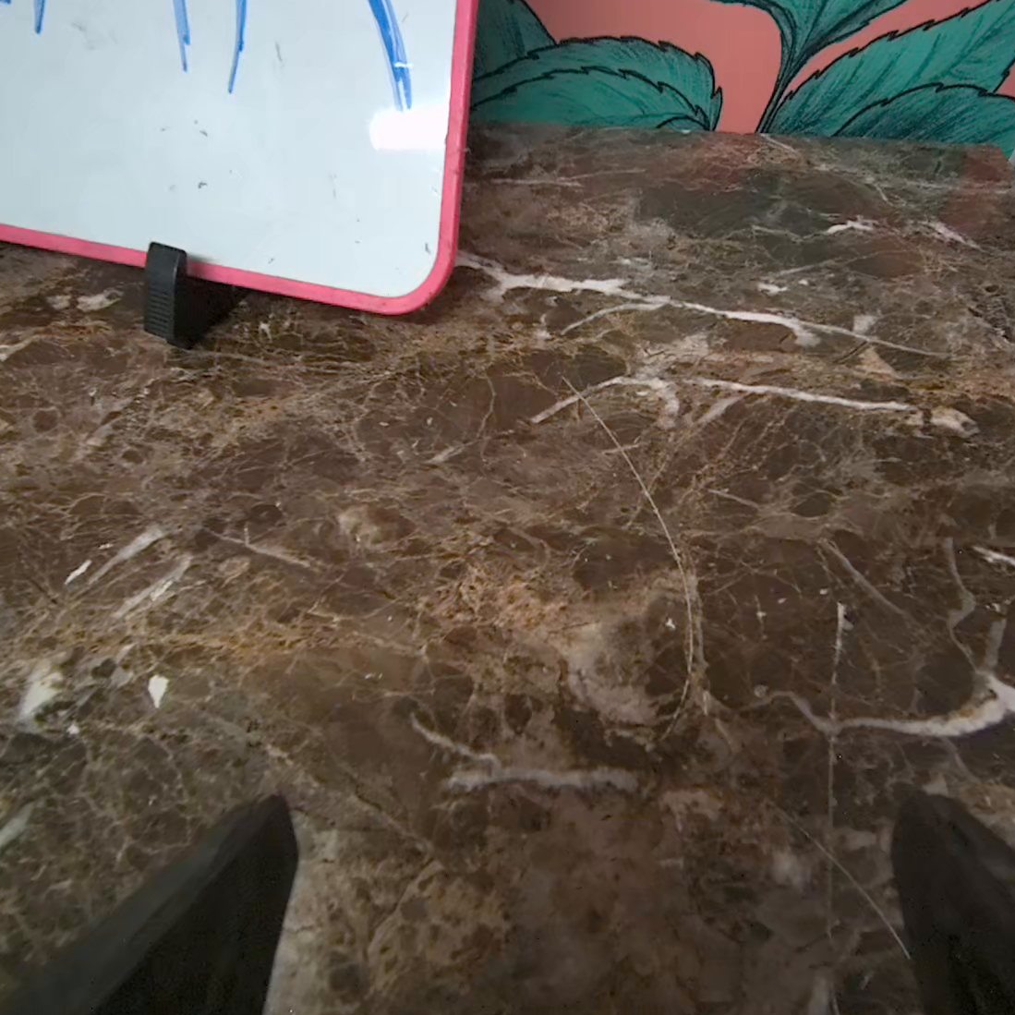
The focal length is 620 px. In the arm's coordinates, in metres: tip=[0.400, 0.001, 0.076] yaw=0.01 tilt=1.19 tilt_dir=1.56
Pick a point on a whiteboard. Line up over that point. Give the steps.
Whiteboard: pixel (89, 82)
Spot straight below the gripper: (570, 914)
Offset right in the image: about -0.184 m
Offset up in the image: about 0.225 m
Image right, in the arm's axes = (cos(yaw), sin(yaw)) = (cos(0.01), sin(0.01)) = (1.000, 0.010)
Image up, in the arm's axes = (-sin(yaw), cos(yaw)) = (-0.010, 1.000)
Move = offset right * image right + offset up * image up = -0.184 * (1.000, 0.010) + 0.225 * (-0.010, 1.000) = (-0.186, 0.223) m
New position = tip + move = (0.400, 0.001) + (-0.186, 0.223) = (0.214, 0.224) m
Length of the move = sqrt((-0.186)^2 + 0.223^2) = 0.290 m
Lined up already (within 0.02 m)? 0.290 >= 0.02, so no
